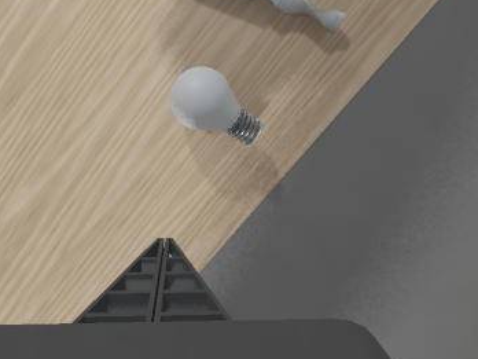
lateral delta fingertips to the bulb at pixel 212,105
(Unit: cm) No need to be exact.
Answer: Around 2 cm right.
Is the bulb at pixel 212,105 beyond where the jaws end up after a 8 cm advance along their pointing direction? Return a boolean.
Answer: false
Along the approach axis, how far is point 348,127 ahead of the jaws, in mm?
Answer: Point 348,127 is 81 mm ahead.
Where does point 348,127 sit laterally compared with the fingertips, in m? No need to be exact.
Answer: Maybe 0.11 m right.
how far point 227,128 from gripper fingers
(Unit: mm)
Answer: I estimate 76 mm.
